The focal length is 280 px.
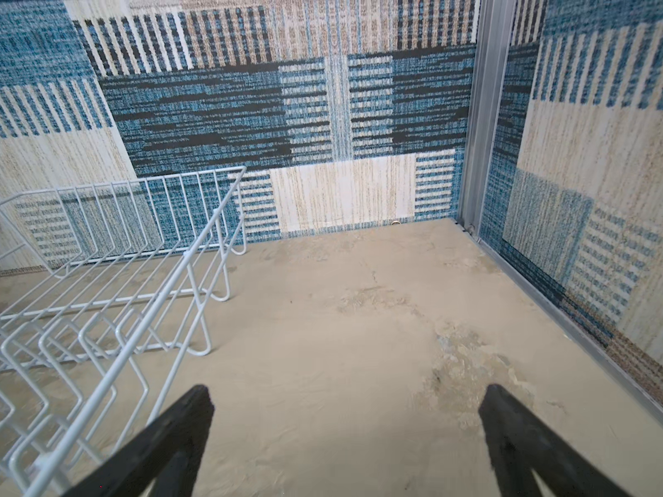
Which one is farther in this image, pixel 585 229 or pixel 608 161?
pixel 585 229

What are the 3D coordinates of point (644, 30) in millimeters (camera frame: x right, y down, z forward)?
(263, -172, 217)

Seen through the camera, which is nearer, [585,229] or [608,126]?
[608,126]

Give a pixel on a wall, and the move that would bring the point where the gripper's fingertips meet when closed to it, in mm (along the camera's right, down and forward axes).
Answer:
(599, 172), offset (272, -123, 176)

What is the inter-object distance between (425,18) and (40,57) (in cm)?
53.2

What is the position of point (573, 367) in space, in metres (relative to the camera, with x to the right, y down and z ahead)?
(0.212, 0.097, 0.233)

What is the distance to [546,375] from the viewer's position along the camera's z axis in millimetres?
231

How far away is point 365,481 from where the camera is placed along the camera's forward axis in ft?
0.61

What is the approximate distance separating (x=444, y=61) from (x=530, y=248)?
29.4cm

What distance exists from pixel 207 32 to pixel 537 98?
1.465 ft

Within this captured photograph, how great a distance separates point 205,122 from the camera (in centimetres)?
44.3

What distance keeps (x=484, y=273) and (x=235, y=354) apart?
1.014 feet

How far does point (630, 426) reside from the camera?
0.19m

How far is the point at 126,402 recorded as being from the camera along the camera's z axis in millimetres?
260

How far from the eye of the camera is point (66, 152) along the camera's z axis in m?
0.45

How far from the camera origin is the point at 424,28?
398 millimetres

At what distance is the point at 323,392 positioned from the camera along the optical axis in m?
0.24

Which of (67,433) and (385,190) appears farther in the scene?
(385,190)
